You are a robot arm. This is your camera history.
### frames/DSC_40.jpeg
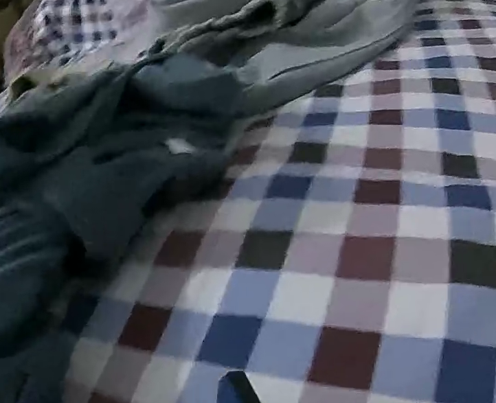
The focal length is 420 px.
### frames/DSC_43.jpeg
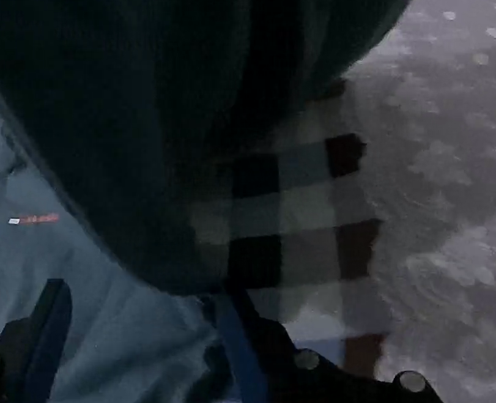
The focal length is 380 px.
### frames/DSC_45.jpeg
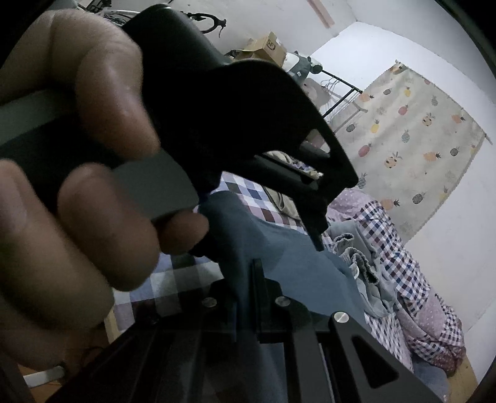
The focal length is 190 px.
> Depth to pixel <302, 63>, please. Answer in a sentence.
The scene depth at pixel <302, 63> is 123.0 centimetres.
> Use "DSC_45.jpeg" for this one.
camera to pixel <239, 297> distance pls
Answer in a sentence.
Pixel <239, 297> sits 9.3 centimetres from the camera.
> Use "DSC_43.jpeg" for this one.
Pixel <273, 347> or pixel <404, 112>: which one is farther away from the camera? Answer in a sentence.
Between pixel <273, 347> and pixel <404, 112>, the one lying at greater depth is pixel <404, 112>.
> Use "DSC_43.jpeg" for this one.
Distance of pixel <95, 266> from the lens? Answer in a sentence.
Looking through the camera, pixel <95, 266> is about 17.5 centimetres away.
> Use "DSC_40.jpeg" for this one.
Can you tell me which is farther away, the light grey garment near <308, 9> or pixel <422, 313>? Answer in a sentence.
Of the pair the light grey garment near <308, 9> and pixel <422, 313>, the one farther out is the light grey garment near <308, 9>.
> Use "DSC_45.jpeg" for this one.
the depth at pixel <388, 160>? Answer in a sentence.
The image puts pixel <388, 160> at a depth of 112.2 centimetres.
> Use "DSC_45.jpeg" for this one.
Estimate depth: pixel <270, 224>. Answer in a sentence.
The range from the camera to pixel <270, 224> is 26.9 centimetres.
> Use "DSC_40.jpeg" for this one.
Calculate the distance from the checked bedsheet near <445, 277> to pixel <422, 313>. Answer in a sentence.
Pixel <422, 313> lies at a distance from the checked bedsheet near <445, 277> of about 2.1 centimetres.
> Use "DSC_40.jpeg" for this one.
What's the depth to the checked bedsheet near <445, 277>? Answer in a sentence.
The camera sees the checked bedsheet near <445, 277> at a depth of 16.4 centimetres.
